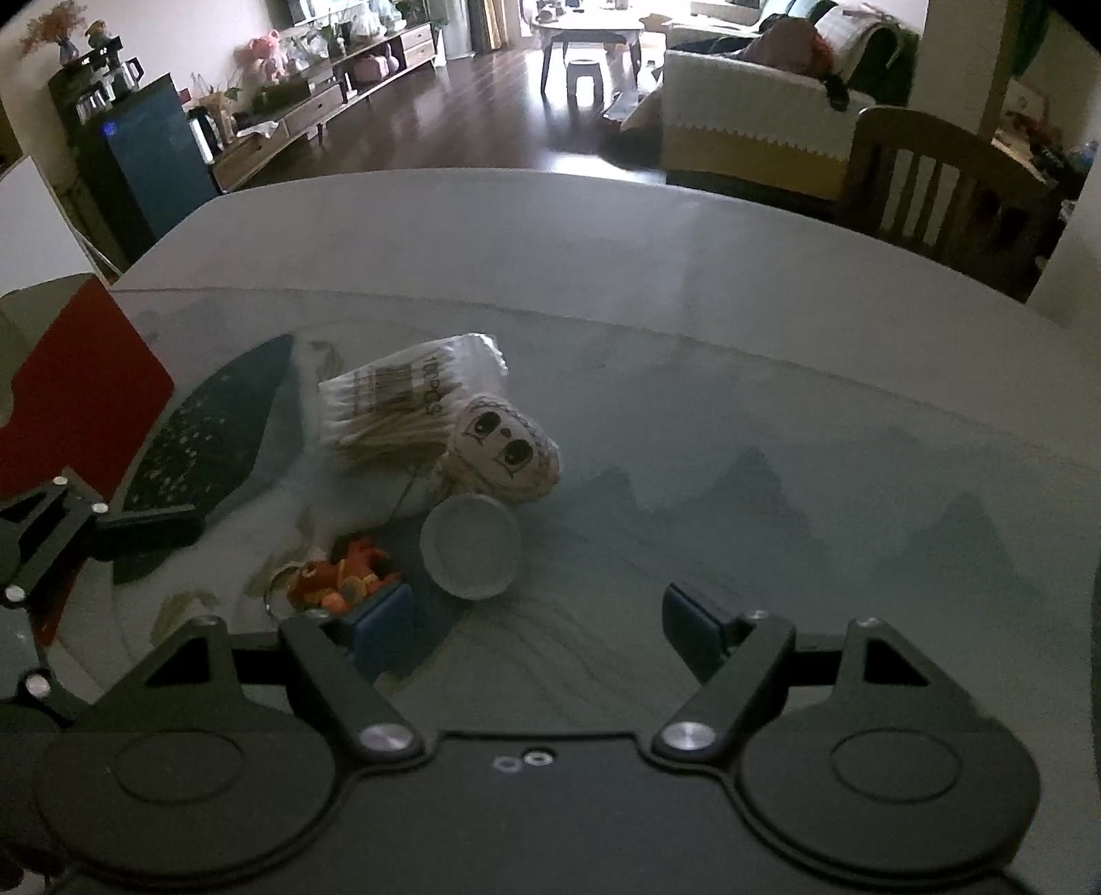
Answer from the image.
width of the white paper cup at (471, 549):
1.5 in.
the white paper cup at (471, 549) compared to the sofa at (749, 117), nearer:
The white paper cup.
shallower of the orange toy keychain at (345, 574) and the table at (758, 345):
The orange toy keychain.
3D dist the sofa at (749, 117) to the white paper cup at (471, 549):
65.2 in.
